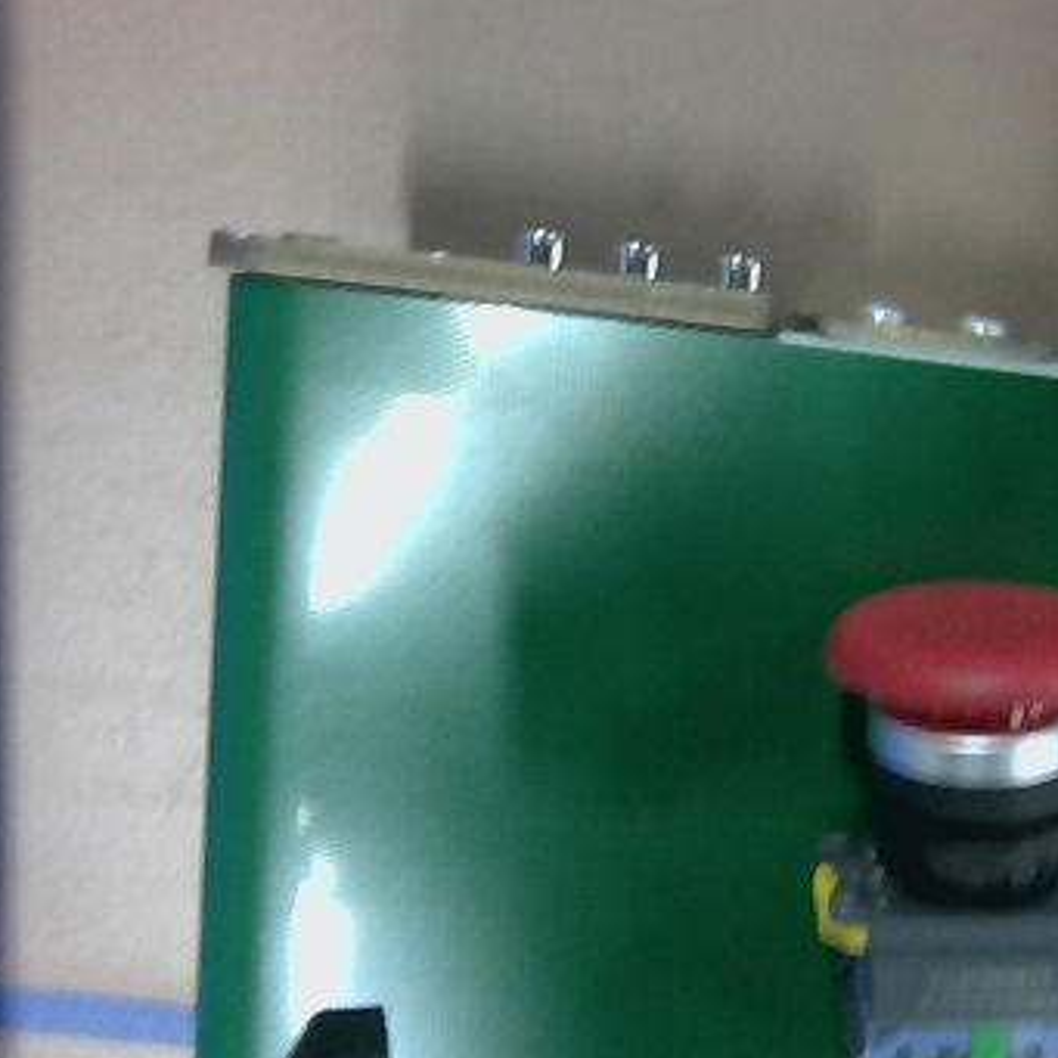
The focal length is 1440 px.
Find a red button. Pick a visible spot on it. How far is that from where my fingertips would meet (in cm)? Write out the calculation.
Where the fingertips would meet: pixel (842, 1036), depth ≈ 16.0 cm
Red button: pixel (954, 656), depth ≈ 20.3 cm
Forward = object depth − fingertip depth = 20.3 − 16.0 = 4.3 cm
Right of the fingertips ≈ 1.9 cm
Down from the fingertips ≈ -3.8 cm
Straight-line distance = √(forward² + right² + down²) = √(4.3² + 1.9² + (-3.8)²) = 6.0 cm
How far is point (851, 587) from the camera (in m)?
0.211
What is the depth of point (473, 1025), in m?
0.223
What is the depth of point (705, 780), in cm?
21.6
